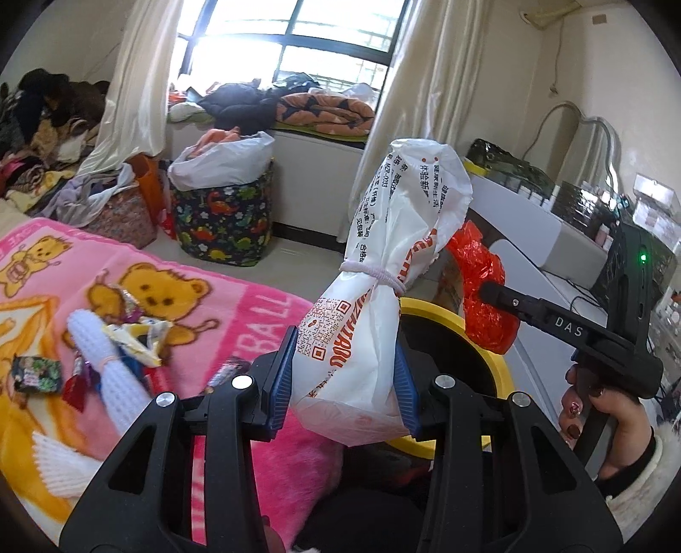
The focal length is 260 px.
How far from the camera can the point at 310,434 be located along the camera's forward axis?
0.764 feet

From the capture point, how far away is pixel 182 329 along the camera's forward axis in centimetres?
28.5

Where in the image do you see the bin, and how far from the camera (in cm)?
[430, 308], 42.6 cm

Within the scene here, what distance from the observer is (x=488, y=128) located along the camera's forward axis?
3.854 feet

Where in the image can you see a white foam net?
[106,365]

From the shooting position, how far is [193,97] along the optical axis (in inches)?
53.90

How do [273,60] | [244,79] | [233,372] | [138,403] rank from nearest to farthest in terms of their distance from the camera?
[138,403], [233,372], [244,79], [273,60]

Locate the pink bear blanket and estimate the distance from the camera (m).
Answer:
(178,280), 0.345 m

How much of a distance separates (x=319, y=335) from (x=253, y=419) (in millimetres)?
43

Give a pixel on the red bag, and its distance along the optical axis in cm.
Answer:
(481, 280), 20.5 cm

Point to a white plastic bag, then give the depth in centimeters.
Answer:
(383, 272), 11.0 centimeters

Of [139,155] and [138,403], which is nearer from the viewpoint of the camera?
[138,403]

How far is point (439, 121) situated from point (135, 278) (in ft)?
4.08

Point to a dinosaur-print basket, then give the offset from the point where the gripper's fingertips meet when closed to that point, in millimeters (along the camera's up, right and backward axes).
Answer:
(225,217), offset (267, -502, -922)

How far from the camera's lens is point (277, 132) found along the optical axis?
4.147ft

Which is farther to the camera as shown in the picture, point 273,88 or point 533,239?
point 273,88

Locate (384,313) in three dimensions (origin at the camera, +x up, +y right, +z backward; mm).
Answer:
(-17, 18, -104)

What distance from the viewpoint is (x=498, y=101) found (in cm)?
107.6

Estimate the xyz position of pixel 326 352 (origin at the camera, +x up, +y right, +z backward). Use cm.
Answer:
(-3.1, -0.5, -9.5)

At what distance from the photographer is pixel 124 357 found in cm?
17.8

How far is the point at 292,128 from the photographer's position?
1268mm

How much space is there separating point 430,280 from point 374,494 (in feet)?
5.02

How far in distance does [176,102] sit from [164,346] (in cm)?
176.5
